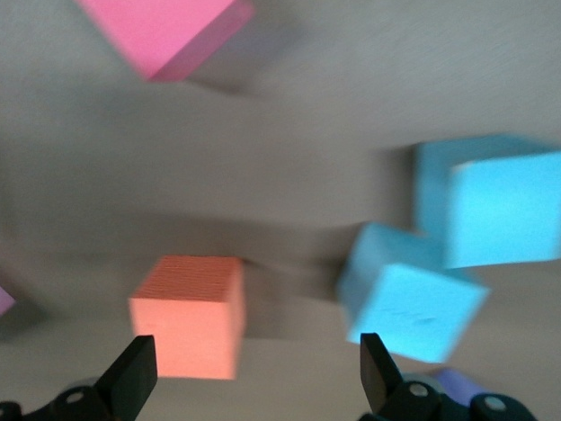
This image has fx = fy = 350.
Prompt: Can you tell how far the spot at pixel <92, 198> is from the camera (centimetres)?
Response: ~25.3 cm.

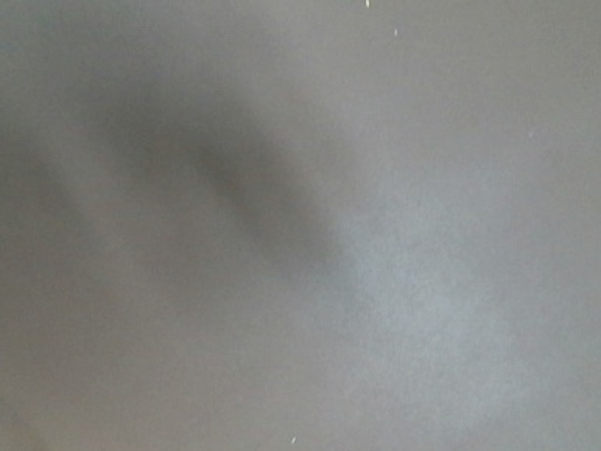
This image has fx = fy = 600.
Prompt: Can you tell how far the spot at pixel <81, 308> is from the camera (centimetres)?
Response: ~36.1 cm.

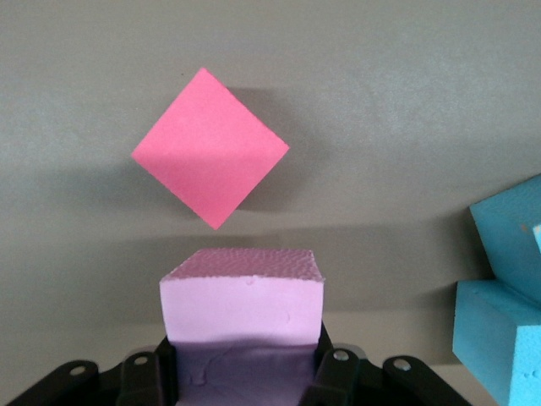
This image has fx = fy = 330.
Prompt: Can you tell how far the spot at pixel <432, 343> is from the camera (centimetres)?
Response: ~25.1 cm.

